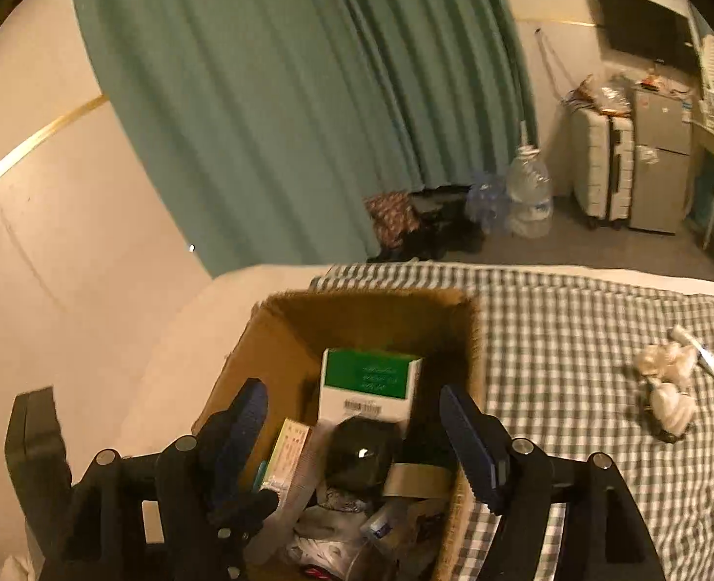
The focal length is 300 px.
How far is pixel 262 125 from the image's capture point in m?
0.81

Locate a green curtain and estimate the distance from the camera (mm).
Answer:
(306, 99), 981 mm

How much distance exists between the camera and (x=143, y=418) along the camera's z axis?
0.44 m

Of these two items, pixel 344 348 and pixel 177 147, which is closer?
pixel 344 348

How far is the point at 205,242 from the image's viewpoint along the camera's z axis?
72.2 centimetres

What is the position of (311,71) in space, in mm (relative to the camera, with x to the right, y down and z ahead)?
(-186, -908, 994)

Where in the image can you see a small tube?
(697,349)

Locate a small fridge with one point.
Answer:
(657, 158)

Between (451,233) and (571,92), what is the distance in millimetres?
1157

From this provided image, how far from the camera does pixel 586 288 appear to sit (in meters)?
0.32

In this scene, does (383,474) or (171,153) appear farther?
(171,153)

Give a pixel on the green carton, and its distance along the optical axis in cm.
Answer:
[370,382], 25.0 cm

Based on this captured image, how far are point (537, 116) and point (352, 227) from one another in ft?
4.21

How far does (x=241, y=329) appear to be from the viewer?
1.738ft

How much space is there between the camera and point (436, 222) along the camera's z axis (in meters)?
1.55

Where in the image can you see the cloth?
(575, 344)

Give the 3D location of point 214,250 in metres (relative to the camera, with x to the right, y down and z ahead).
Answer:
(-0.385, -0.111, 0.745)

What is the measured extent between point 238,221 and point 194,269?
0.727ft

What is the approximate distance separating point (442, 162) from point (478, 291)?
5.616ft

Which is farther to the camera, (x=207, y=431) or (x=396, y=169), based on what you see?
(x=396, y=169)

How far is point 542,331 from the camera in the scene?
316 mm

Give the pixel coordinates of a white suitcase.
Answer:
(601, 172)

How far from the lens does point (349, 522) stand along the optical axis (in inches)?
7.65
